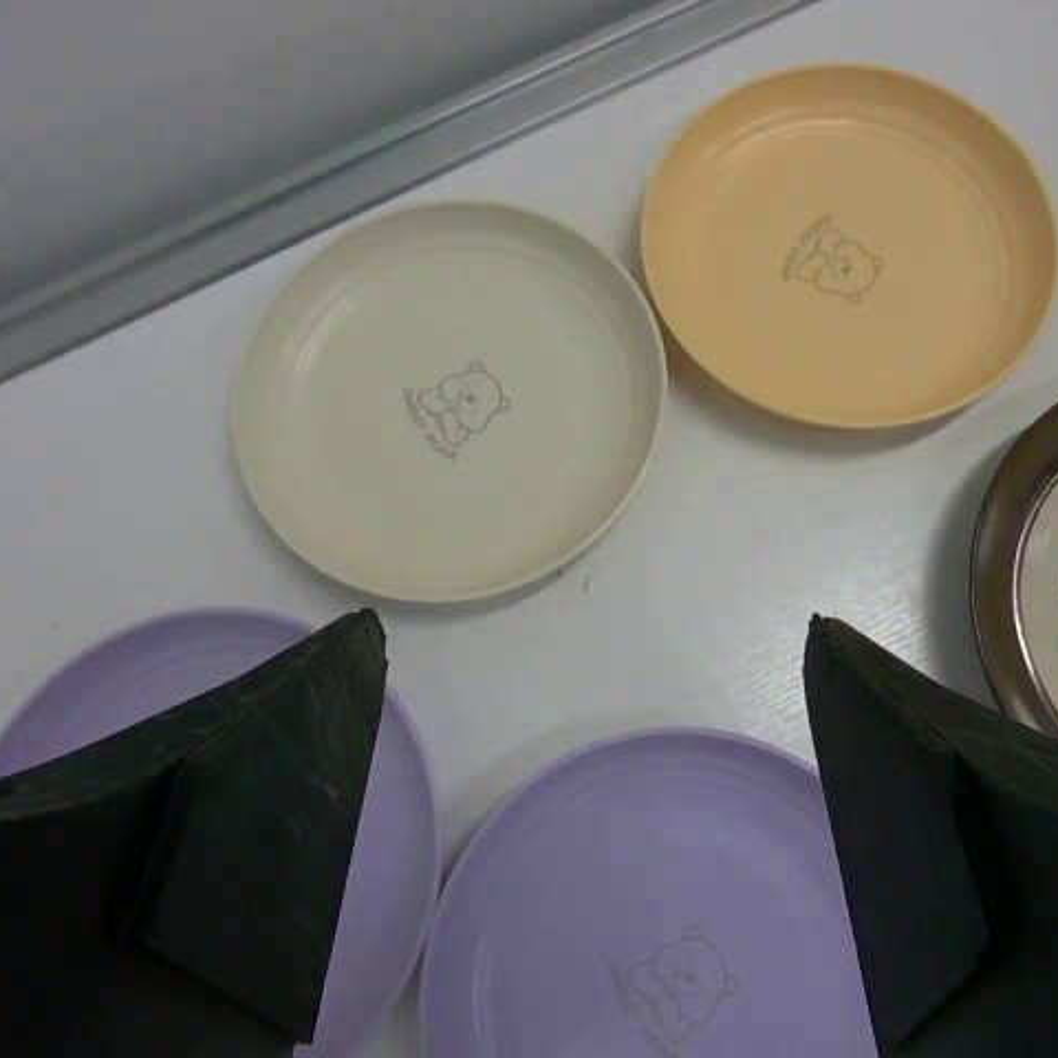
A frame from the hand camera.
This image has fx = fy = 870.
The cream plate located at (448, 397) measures 19 centimeters across.
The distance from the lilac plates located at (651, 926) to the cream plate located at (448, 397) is 25 centimeters.
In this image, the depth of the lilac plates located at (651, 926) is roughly 35 centimeters.
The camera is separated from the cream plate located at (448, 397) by 41 centimeters.
